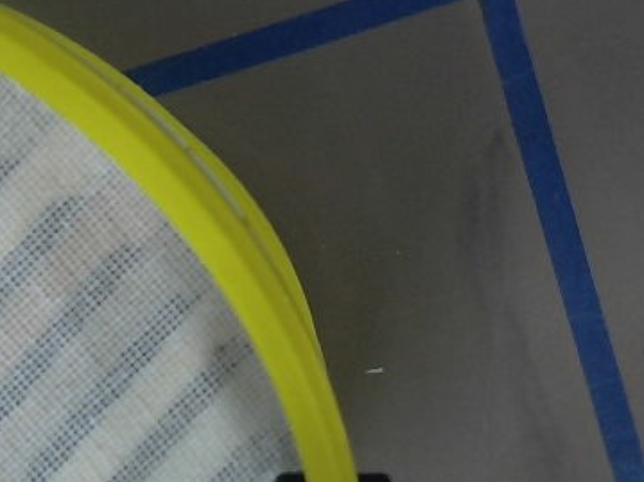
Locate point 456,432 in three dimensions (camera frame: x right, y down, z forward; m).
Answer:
(0.040, 0.057, 0.251)

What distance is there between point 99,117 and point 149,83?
13.1 centimetres

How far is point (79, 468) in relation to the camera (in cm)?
17.1

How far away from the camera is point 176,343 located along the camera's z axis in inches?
6.50

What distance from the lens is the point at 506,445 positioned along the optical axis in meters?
0.251

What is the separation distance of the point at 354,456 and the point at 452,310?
53 mm

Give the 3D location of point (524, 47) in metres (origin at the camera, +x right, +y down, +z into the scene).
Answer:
(0.058, -0.056, 0.240)

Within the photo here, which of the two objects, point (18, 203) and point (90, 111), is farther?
point (18, 203)

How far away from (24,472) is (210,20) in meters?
0.135

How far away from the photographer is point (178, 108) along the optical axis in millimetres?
241

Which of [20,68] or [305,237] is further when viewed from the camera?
[305,237]

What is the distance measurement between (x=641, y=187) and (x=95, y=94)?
0.587 ft

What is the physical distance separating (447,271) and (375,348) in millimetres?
31

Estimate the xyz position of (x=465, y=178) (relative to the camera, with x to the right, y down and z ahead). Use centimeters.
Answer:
(4.2, -1.8, 24.4)

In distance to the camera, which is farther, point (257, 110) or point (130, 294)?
point (257, 110)

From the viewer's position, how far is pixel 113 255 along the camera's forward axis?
163 millimetres

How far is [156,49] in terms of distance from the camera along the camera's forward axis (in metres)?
0.239

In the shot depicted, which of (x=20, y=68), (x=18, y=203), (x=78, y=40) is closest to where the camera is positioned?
(x=20, y=68)

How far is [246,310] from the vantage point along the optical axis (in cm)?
12.1

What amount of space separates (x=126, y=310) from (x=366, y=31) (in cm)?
11.8

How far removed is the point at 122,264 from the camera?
0.534 feet

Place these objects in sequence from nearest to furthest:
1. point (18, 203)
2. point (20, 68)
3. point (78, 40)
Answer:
point (20, 68), point (18, 203), point (78, 40)

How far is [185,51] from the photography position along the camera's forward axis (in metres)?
0.240
